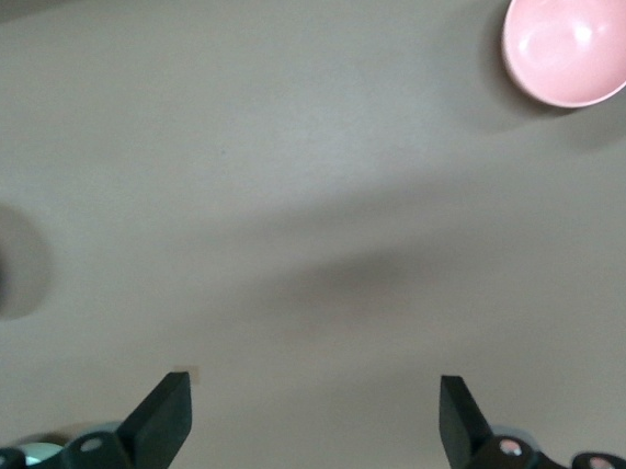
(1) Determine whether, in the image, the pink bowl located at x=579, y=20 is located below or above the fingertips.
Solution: above
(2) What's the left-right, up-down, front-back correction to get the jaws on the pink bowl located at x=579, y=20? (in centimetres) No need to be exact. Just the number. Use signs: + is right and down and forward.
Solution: (24, -24, 28)
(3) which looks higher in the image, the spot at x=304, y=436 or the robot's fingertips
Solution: the robot's fingertips
